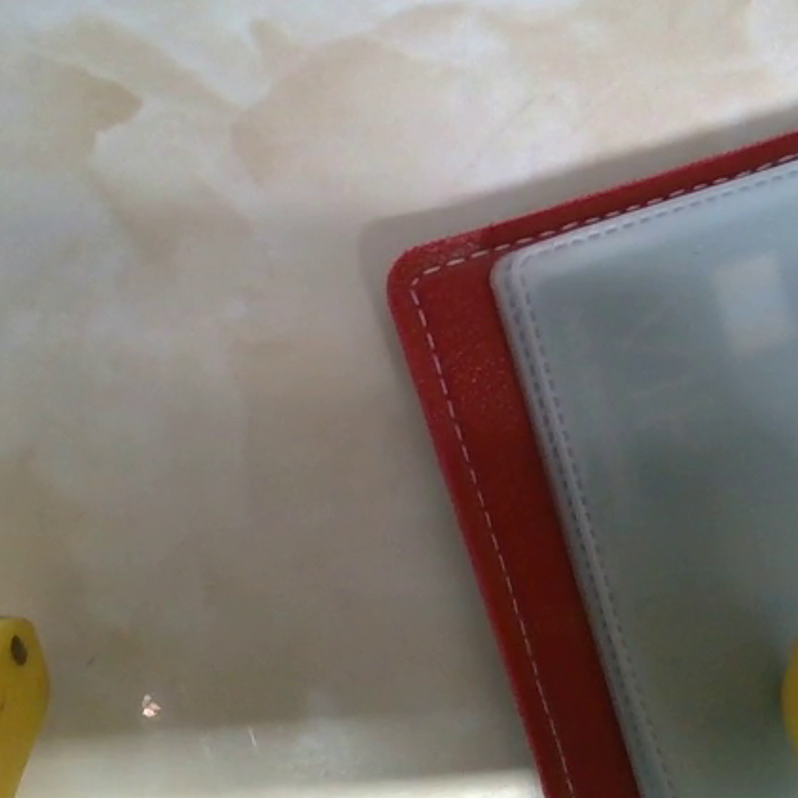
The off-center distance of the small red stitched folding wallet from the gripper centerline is 4.0 cm to the right.
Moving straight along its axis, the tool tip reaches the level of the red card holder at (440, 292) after 2.3 cm.
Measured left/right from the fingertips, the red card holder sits 0.3 cm to the right.
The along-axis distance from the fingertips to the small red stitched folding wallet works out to 1.8 cm.
